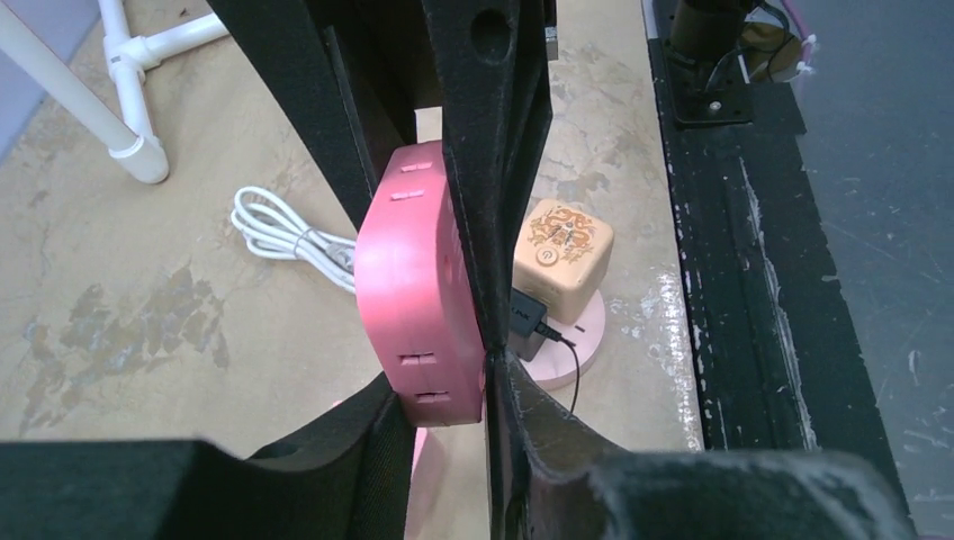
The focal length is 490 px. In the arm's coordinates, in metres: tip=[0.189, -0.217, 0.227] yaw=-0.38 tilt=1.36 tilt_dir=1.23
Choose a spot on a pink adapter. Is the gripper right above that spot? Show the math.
Pink adapter: at (411, 264)
Going straight down, the gripper lands at: (458, 353)
Gap right in the picture ~ 0.004 m
Gap up in the picture ~ -0.007 m (measured in the arm's xy plane; from this camera angle, the point appears above the landing spot)
Picture right, in the arm's axes = (cos(yaw), sin(yaw)) = (cos(-0.38), sin(-0.38)) = (0.929, -0.371)
Picture up, in the arm's axes = (-sin(yaw), cos(yaw)) = (0.371, 0.929)
Move = gap right * picture right + gap up * picture up = 0.004 * (0.929, -0.371) + (-0.007) * (0.371, 0.929) = (0.001, -0.008) m
Goal = tip + move = (0.189, -0.217) + (0.001, -0.008) = (0.190, -0.225) m
Distance to move = sqrt(0.001**2 + (-0.008)**2) = 0.008 m
Lined up (within 0.02 m)? 0.008 < 0.02, so yes
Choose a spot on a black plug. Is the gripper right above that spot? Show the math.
Black plug: at (527, 329)
Going straight down, the gripper lands at: (458, 353)
Gap right in the picture ~ 0.015 m
Gap up in the picture ~ 0.066 m
Picture right, in the arm's axes = (cos(yaw), sin(yaw)) = (cos(-0.38), sin(-0.38)) = (0.929, -0.371)
Picture up, in the arm's axes = (-sin(yaw), cos(yaw)) = (0.371, 0.929)
Move = gap right * picture right + gap up * picture up = 0.015 * (0.929, -0.371) + 0.066 * (0.371, 0.929) = (0.038, 0.056) m
Goal = tip + move = (0.189, -0.217) + (0.038, 0.056) = (0.227, -0.161) m
Distance to move = sqrt(0.038**2 + 0.056**2) = 0.068 m
Lined up (within 0.02 m)? 0.068 >= 0.02, so no
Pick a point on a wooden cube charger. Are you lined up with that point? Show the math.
Wooden cube charger: at (564, 251)
Going straight down, the gripper lands at: (458, 353)
Gap right in the picture ~ 0.041 m
Gap up in the picture ~ 0.112 m
Picture right, in the arm's axes = (cos(yaw), sin(yaw)) = (cos(-0.38), sin(-0.38)) = (0.929, -0.371)
Picture up, in the arm's axes = (-sin(yaw), cos(yaw)) = (0.371, 0.929)
Move = gap right * picture right + gap up * picture up = 0.041 * (0.929, -0.371) + 0.112 * (0.371, 0.929) = (0.080, 0.089) m
Goal = tip + move = (0.189, -0.217) + (0.080, 0.089) = (0.269, -0.128) m
Distance to move = sqrt(0.080**2 + 0.089**2) = 0.120 m
Lined up (within 0.02 m)? 0.120 >= 0.02, so no
